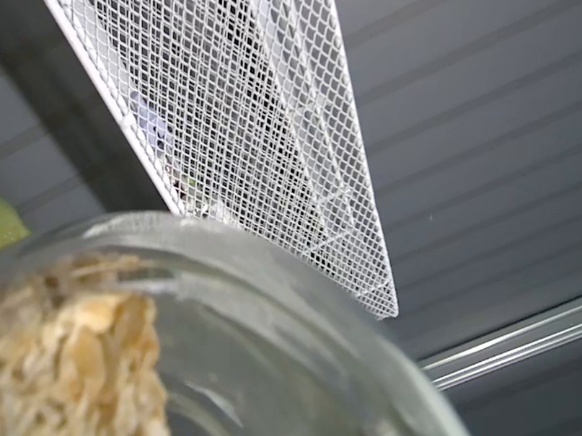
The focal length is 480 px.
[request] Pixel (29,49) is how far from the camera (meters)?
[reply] 0.288 m
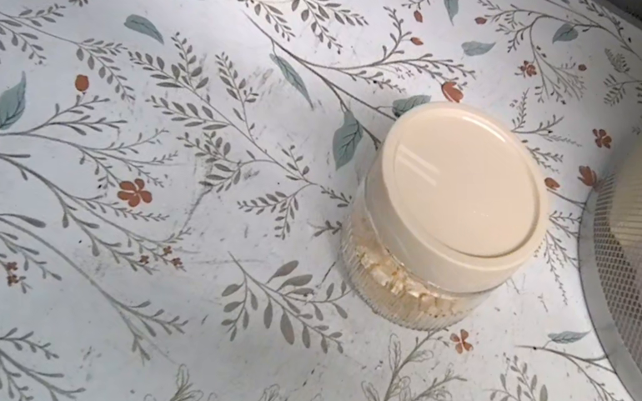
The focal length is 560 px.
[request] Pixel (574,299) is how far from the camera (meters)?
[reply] 0.307 m
